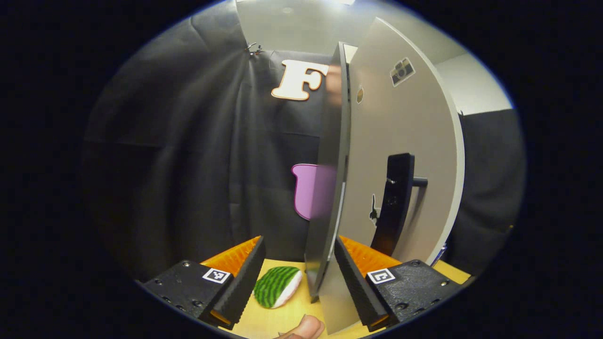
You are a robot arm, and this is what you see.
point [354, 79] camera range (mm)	287
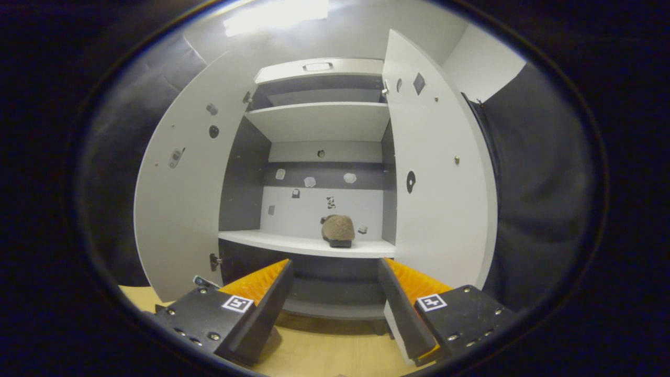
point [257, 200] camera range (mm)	626
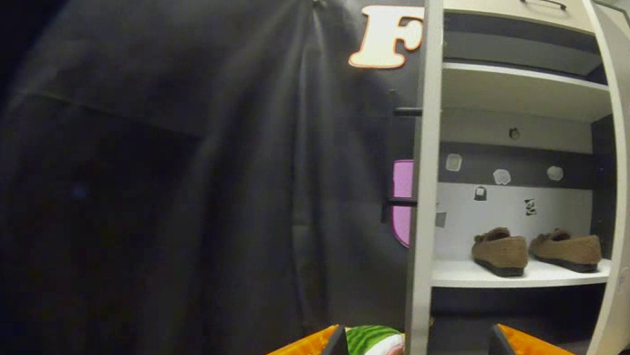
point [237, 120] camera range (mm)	677
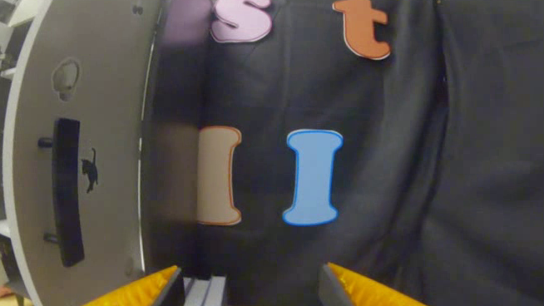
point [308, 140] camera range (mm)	773
